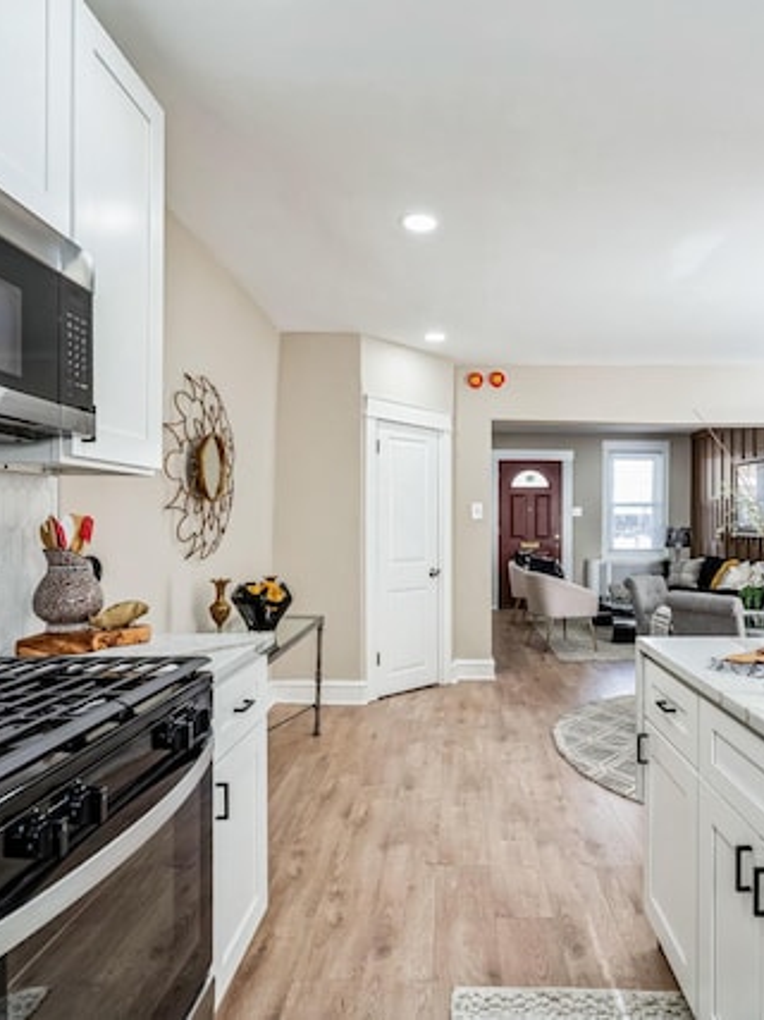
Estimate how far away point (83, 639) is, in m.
1.770
